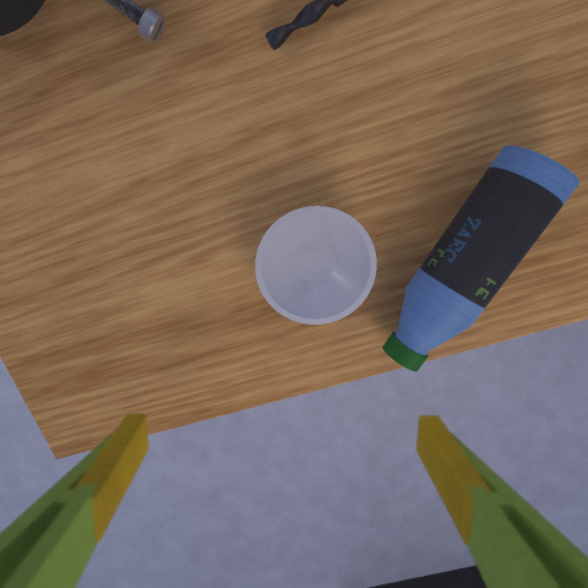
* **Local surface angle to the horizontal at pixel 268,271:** 48°
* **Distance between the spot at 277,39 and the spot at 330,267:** 15.4 centimetres
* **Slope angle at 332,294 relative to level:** 43°
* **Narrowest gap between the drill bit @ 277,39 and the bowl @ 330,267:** 10.1 centimetres
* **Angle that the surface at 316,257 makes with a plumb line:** 90°
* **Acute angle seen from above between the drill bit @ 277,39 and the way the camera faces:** 60°
